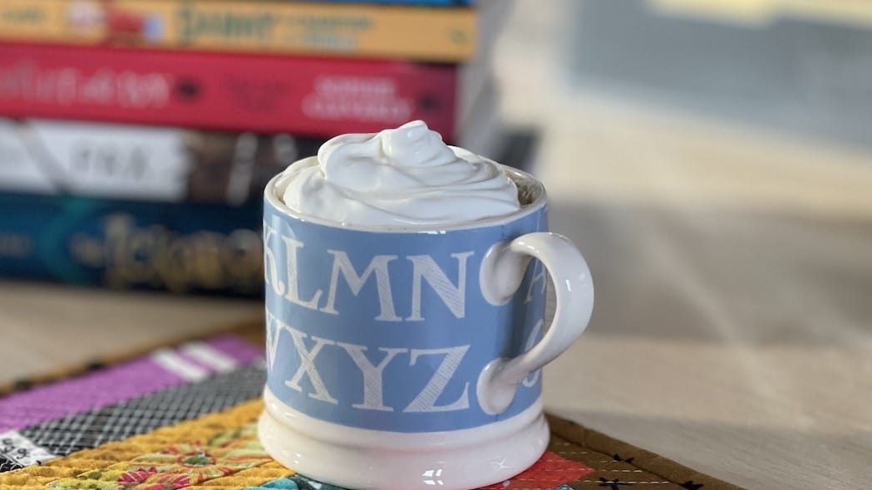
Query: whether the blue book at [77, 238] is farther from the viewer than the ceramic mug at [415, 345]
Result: yes
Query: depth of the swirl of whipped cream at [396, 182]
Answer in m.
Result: ~0.551 m
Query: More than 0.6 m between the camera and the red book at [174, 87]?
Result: yes
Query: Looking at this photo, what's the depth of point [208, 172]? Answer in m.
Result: ~0.722 m
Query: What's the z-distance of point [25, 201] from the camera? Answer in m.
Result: ~0.739 m
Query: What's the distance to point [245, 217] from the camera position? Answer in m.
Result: ~0.722 m
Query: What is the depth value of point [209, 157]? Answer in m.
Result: ~0.721 m
